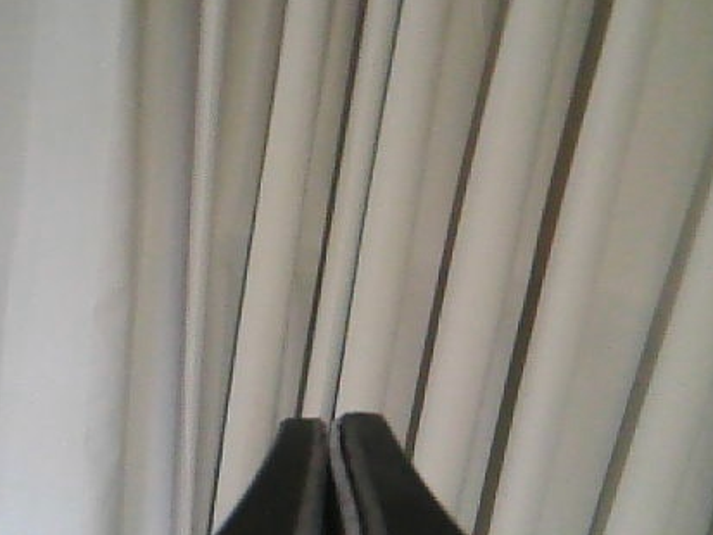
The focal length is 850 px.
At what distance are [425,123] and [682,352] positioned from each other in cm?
39.0

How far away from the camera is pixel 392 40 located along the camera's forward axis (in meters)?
0.942

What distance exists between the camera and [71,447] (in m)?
0.998

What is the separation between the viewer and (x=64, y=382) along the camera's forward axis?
0.987 metres

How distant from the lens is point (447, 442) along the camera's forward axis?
1.060 metres

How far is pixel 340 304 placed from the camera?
39.91 inches

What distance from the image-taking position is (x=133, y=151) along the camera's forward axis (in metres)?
0.931

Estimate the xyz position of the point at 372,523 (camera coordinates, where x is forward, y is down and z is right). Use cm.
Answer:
(8.7, 2.6, 0.2)

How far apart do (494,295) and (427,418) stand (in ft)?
0.577

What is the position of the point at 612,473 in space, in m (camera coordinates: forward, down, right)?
(1.065, 0.253, 0.313)

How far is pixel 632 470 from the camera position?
102.7 centimetres

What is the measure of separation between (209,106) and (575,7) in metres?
0.414

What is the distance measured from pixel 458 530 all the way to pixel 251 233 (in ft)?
3.144

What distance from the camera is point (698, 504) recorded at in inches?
41.49

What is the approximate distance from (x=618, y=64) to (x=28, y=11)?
0.627 metres

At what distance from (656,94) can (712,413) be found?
37.7 cm

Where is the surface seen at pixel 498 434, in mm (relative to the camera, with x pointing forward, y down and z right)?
(1094, 212, 180)

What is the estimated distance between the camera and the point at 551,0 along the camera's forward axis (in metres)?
0.909
